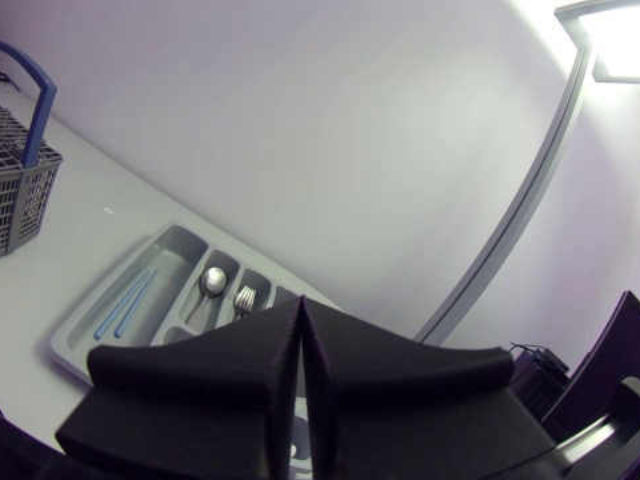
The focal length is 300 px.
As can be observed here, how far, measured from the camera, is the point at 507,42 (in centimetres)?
72.5

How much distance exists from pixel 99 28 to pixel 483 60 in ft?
3.887

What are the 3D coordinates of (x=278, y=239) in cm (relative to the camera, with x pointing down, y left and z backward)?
(-0.2, 11.5, -82.7)

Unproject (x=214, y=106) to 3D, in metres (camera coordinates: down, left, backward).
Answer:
(-0.341, 0.269, -0.687)

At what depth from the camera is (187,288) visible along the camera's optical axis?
36.1cm

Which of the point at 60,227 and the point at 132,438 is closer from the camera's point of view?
the point at 132,438

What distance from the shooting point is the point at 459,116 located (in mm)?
787

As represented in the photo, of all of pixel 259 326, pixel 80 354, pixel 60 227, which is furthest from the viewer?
pixel 60 227

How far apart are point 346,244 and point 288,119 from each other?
379mm

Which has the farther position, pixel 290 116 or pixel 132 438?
pixel 290 116

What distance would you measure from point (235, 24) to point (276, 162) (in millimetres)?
397

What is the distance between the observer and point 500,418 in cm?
3.6

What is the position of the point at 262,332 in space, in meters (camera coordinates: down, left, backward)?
(0.021, 0.013, -0.066)

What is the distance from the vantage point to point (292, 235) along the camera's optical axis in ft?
2.721

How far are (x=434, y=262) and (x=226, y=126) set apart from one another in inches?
29.04

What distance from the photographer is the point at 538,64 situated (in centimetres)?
76.4

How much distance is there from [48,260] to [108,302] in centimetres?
10.4

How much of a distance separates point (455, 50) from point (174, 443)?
1009mm

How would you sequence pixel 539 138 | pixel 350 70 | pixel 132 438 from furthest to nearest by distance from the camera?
pixel 539 138 > pixel 350 70 > pixel 132 438

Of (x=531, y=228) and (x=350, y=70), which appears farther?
(x=531, y=228)

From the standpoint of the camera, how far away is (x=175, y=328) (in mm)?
297

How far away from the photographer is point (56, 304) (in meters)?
0.235

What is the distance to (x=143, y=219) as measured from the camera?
1.763 ft
